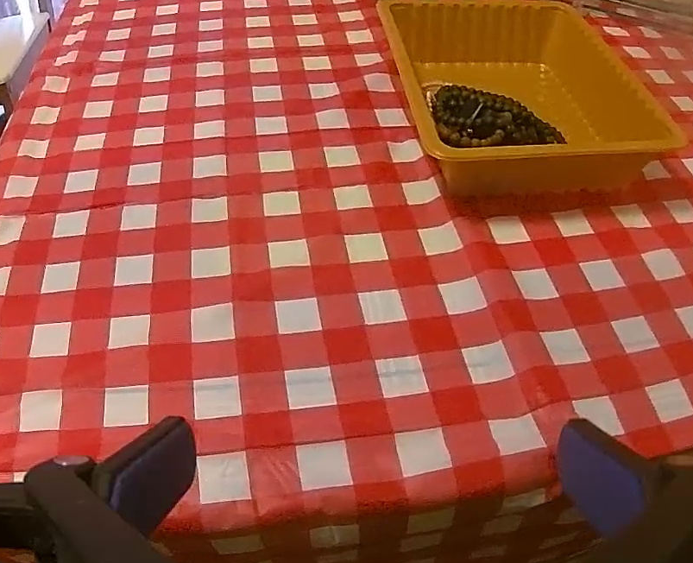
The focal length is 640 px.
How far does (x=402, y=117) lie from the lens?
0.557 meters

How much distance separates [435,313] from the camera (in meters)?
0.406

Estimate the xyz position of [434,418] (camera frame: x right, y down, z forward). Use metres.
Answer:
(0.049, 0.077, 0.353)

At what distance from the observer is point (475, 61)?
24.52 inches

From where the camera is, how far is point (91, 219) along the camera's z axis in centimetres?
45.6

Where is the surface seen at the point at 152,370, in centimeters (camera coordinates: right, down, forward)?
(-11.6, 5.3, 36.9)

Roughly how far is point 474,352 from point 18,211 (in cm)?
35.7

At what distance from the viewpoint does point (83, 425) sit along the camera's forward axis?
34.1 centimetres

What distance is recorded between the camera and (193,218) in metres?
0.459

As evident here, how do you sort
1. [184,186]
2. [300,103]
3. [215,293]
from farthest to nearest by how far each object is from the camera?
[300,103]
[184,186]
[215,293]

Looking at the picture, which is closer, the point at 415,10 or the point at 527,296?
the point at 527,296

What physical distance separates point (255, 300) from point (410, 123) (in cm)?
23.7

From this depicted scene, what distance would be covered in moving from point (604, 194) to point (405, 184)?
16.3cm

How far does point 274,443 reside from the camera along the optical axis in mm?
341

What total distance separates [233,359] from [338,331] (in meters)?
0.067

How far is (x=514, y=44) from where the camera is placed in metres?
0.615

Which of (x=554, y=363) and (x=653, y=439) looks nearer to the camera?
(x=653, y=439)

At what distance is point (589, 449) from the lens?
0.121 meters

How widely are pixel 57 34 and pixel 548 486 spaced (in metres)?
0.693

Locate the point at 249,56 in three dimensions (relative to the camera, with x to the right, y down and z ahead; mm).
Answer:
(-101, -229, 627)

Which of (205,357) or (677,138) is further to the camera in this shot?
(677,138)

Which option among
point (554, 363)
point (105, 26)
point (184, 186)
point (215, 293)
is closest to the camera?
point (554, 363)

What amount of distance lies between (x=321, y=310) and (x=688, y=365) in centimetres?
24.1
